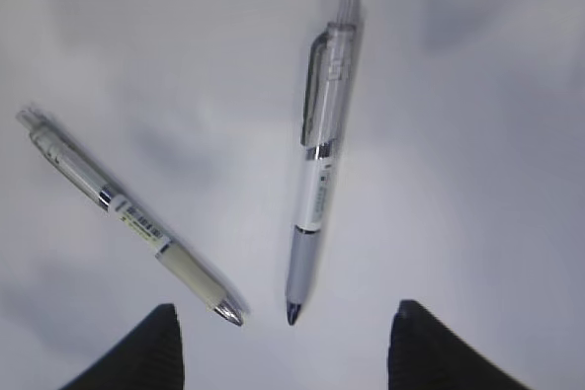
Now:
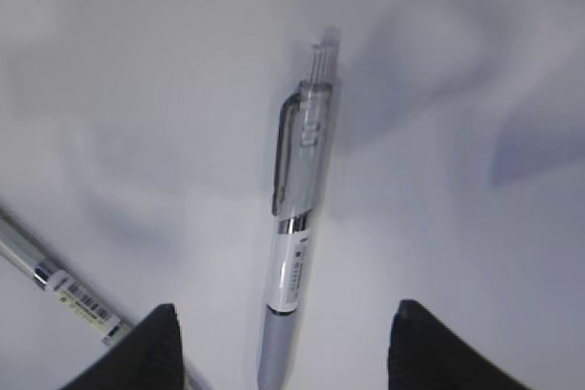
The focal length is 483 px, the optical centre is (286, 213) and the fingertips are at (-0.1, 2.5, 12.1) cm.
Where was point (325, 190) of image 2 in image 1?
[347, 121]
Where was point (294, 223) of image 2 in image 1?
[320, 150]
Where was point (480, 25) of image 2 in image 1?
out of view
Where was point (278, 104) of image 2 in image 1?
[308, 42]
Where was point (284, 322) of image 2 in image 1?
[309, 240]
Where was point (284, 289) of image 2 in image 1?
[309, 210]
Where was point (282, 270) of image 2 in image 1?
[308, 192]
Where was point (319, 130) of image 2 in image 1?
[344, 66]
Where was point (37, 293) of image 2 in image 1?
[100, 212]
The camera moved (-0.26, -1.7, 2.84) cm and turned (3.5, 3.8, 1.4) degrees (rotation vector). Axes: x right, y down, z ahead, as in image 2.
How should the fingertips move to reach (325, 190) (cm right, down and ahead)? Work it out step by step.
Same point in image 1: (347, 121)
Lens distortion: small
Without the rotation = (347, 121) rotated by (-3.5, -3.8, -1.4) degrees = (312, 151)
Parallax in y = 151 - 190 = -39 px
Pixels from centre = 151 - 213 = -62 px
Depth = (focal length · move down - pixels from centre · move ahead) / parallax = (483 · (-1.7) - (-62) · 2.84) / (-39) = (-821.1 - (-176.08)) / (-39) = -645.02 / (-39) = 16.5 cm
Right of the camera = (x - centre x) · depth / focal length = (325 - 286) · 16.5 / 483 = 1.3 cm
Down from the camera = (y - centre y) · depth / focal length = (190 - 213) · 16.5 / 483 = -0.8 cm
Offset = (right, down, depth) - fingertips = (1.3, -0.8, 16.5) - (-0.1, 2.5, 12.1) = (1.4, -3.3, 4.4) cm
Between the fingers? no
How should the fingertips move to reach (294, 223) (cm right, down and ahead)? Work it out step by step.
Same point in image 1: (320, 150)
Lens distortion: small
Without the rotation = (320, 150) rotated by (-3.5, -3.8, -1.4) degrees = (287, 180)
Parallax in y = 180 - 223 = -43 px
Pixels from centre = 180 - 213 = -33 px
Depth = (focal length · move down - pixels from centre · move ahead) / parallax = (483 · (-1.7) - (-33) · 2.84) / (-43) = (-821.1 - (-93.72)) / (-43) = -727.38 / (-43) = 16.9 cm
Right of the camera = (x - centre x) · depth / focal length = (294 - 286) · 16.9 / 483 = 0.3 cm
Down from the camera = (y - centre y) · depth / focal length = (223 - 213) · 16.9 / 483 = 0.3 cm
Offset = (right, down, depth) - fingertips = (0.3, 0.3, 16.9) - (-0.1, 2.5, 12.1) = (0.4, -2.2, 4.8) cm
Between the fingers? no
